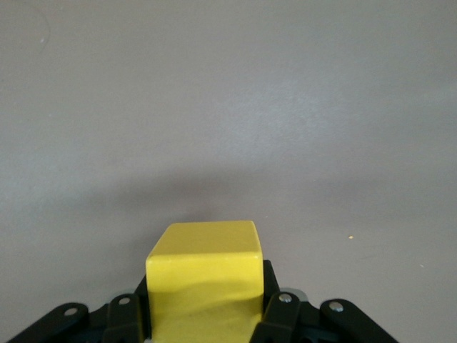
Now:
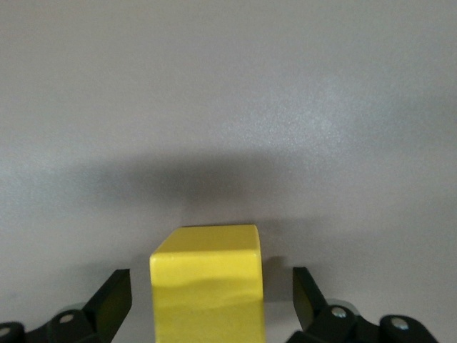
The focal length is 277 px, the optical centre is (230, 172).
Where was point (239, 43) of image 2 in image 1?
[246, 0]
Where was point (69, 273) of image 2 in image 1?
[148, 144]
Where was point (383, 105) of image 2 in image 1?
[330, 32]
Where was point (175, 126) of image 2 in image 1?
[210, 50]
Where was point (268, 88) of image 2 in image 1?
[264, 25]
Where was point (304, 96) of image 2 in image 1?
[285, 29]
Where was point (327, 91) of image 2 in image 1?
[298, 26]
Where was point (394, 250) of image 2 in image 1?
[341, 117]
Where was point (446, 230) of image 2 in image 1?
[369, 104]
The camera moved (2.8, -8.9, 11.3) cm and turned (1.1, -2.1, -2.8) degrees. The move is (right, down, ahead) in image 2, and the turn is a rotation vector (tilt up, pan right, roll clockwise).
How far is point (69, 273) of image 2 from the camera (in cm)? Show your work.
Match in image 1: (148, 144)
Lens distortion: small
With the camera's turn undone = (148, 144) rotated by (-1.1, 2.1, 2.8) degrees = (160, 146)
Shift in y = 146 - 273 = -127 px
Pixels from centre = 146 - 172 = -26 px
Depth = (focal length · move down - pixels from centre · move ahead) / shift = (277 · (-8.9) - (-26) · 11.3) / (-127) = (-2465.3 - (-293.8)) / (-127) = -2171.5 / (-127) = 17.1 cm
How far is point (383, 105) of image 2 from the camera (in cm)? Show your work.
Match in image 1: (330, 32)
Lens distortion: small
With the camera's turn undone = (330, 32) rotated by (-1.1, 2.1, 2.8) degrees = (347, 42)
Shift in y = 42 - 105 = -63 px
Pixels from centre = 42 - 172 = -130 px
Depth = (focal length · move down - pixels from centre · move ahead) / shift = (277 · (-8.9) - (-130) · 11.3) / (-63) = (-2465.3 - (-1469)) / (-63) = -996.3 / (-63) = 15.8 cm
